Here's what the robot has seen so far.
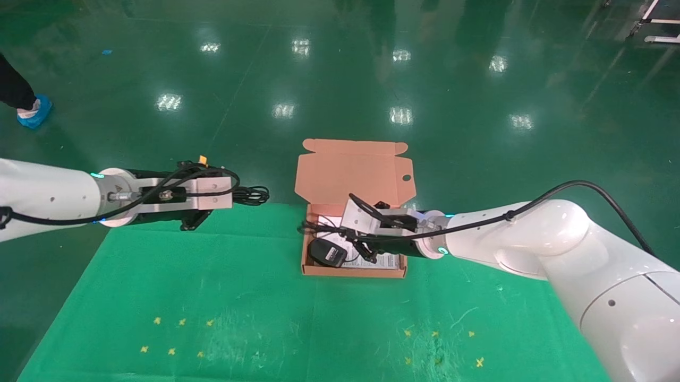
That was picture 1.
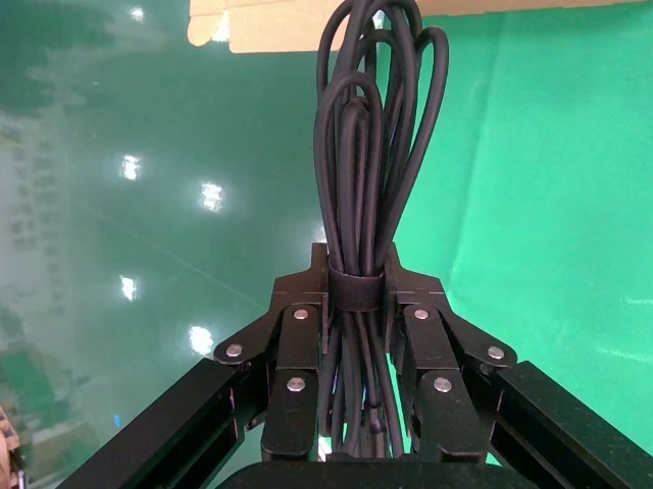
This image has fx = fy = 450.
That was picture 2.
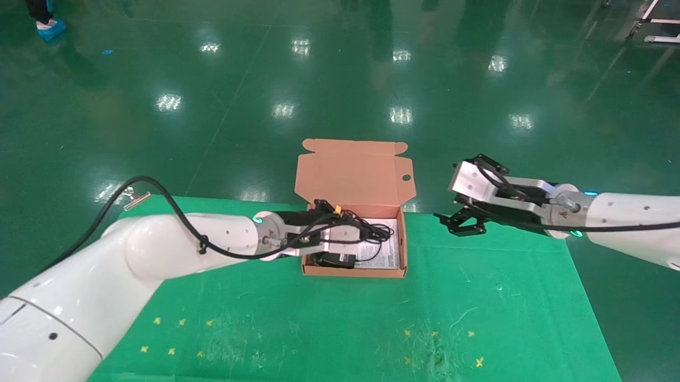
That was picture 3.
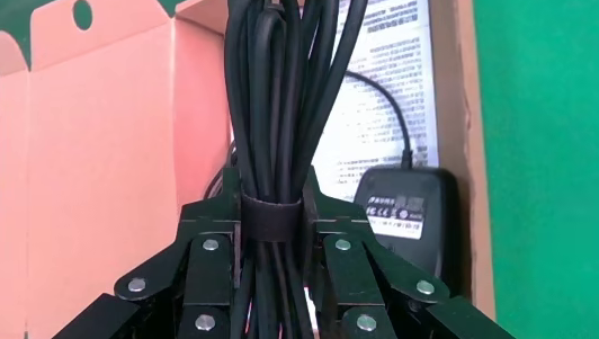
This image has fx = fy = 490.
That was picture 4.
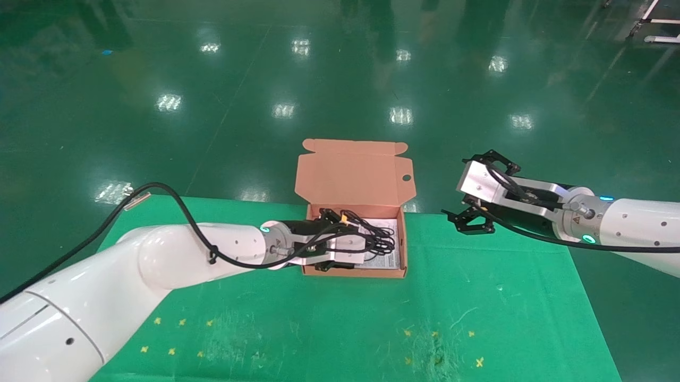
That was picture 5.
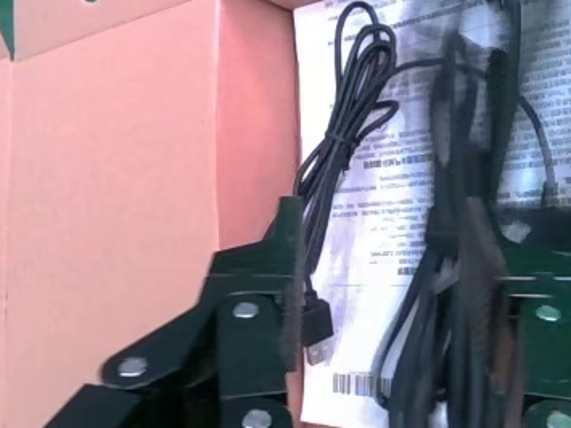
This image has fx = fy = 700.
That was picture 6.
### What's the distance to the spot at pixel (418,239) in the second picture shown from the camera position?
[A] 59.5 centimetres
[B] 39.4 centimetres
B

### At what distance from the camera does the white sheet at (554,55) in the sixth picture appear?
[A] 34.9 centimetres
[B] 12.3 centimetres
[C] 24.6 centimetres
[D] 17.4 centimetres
C

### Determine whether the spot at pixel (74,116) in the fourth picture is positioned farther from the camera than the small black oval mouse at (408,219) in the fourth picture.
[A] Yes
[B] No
A

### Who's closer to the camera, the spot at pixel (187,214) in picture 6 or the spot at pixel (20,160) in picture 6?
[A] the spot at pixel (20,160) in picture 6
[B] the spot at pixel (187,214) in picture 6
B

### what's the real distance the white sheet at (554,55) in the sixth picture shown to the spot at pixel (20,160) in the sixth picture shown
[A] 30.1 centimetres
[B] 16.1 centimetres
A

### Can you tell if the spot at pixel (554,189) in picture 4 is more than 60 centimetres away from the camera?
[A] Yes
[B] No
B

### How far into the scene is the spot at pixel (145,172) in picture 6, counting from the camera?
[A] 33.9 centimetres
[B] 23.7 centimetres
A

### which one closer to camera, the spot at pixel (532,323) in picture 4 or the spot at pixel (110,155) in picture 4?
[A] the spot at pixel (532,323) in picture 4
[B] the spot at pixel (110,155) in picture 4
A

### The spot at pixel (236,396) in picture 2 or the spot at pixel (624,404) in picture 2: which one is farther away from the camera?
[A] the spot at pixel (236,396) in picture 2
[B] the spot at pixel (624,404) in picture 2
B

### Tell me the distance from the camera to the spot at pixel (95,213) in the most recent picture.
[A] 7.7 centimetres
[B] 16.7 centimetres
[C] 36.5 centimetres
C

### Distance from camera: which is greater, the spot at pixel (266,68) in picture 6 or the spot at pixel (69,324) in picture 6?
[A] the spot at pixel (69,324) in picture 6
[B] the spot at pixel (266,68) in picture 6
A

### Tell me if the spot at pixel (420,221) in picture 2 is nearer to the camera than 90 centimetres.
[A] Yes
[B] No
A

